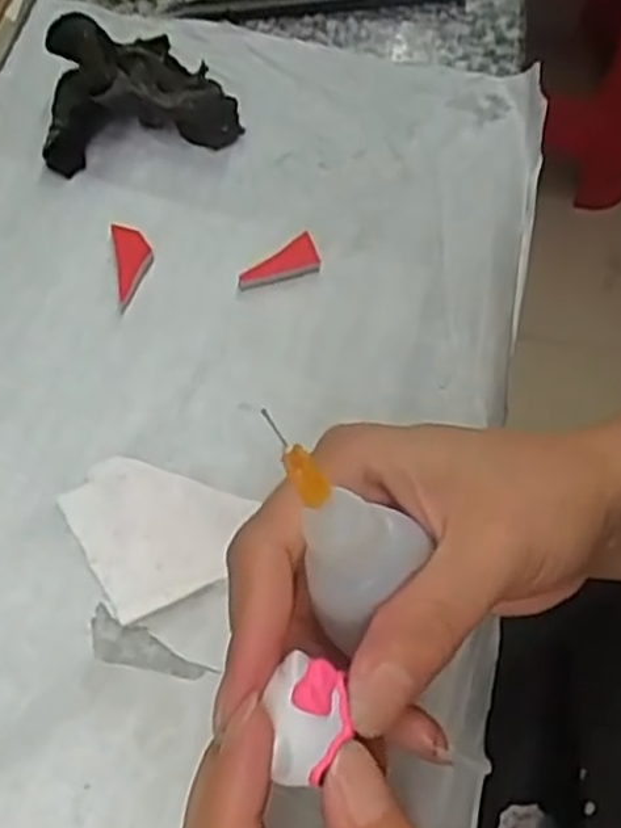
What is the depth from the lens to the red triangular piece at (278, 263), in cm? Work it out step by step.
Edge pixels: (238, 289), (313, 239)
Physical span across the line of sight ≈ 3.5 cm
Span in pixels = √((313 - 238)² + (289 - 239)²) = 90 px
Focal length ≈ 890 px
Depth = focal length · physical span / span in pixels = 890 · 3.5 / 90 = 34.6 cm
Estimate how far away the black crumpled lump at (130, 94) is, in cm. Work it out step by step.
Edge pixels: (47, 133), (243, 133)
Physical span across the line of sight ≈ 8.2 cm
Span in pixels = 243 - 47 = 196 px
Depth = focal length · physical span / span in pixels = 890 · 8.2 / 196 = 37.2 cm
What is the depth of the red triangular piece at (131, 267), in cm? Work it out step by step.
Edge pixels: (113, 224), (123, 312)
Physical span across the line of sight ≈ 3.5 cm
Span in pixels = √((123 - 113)² + (312 - 224)²) = 89 px
Depth = focal length · physical span / span in pixels = 890 · 3.5 / 89 = 35.0 cm
